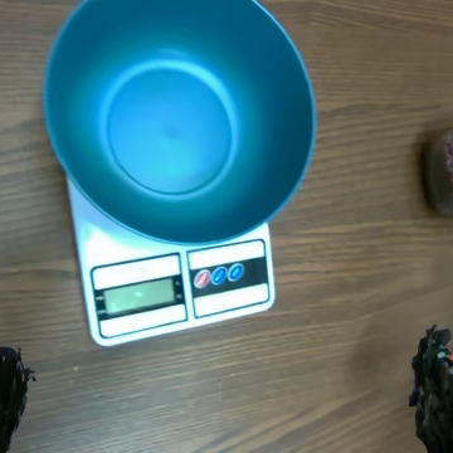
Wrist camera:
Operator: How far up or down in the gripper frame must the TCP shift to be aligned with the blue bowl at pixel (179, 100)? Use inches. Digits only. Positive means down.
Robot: -0.9
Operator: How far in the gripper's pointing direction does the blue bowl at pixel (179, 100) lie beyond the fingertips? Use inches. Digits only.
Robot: 9.7
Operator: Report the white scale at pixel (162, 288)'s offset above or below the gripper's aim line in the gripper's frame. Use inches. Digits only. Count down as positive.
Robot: 4.3
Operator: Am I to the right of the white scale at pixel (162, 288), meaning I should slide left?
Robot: Yes
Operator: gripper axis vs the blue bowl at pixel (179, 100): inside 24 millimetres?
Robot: No
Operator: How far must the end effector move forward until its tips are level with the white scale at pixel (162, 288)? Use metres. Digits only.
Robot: 0.194
